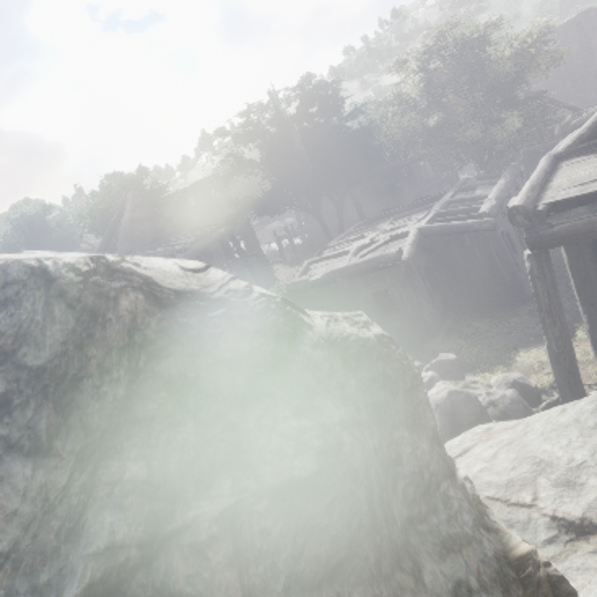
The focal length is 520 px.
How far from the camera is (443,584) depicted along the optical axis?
1875mm

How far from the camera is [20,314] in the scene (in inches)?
49.7

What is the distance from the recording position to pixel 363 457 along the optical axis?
1.53 m

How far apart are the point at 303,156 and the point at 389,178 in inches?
702

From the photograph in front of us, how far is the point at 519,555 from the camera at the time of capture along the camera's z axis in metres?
2.38

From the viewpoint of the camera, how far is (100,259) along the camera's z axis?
1523 mm

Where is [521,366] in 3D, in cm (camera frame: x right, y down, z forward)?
(541, 163, 1432)

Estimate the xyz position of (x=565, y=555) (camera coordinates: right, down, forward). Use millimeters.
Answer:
(2818, 2759, 6500)

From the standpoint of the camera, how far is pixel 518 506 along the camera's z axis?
7.16 metres

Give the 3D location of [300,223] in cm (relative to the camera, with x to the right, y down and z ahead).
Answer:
(-9, -632, 4351)

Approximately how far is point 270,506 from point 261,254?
42.1 meters

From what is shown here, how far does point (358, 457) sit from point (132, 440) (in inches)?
24.3

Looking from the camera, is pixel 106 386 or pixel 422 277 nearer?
pixel 106 386

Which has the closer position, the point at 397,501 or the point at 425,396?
the point at 397,501

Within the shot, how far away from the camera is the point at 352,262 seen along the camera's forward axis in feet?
59.8

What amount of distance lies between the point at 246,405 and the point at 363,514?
1.45ft

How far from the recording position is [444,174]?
130 ft

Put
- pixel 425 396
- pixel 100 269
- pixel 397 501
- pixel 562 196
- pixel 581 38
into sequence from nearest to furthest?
pixel 100 269
pixel 397 501
pixel 425 396
pixel 562 196
pixel 581 38

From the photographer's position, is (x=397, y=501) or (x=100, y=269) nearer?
(x=100, y=269)

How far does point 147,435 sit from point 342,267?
17.1 m

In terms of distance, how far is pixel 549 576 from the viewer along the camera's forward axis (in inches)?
98.0

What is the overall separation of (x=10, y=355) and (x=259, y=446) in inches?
27.0

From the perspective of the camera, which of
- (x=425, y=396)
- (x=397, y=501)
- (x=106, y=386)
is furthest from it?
(x=425, y=396)
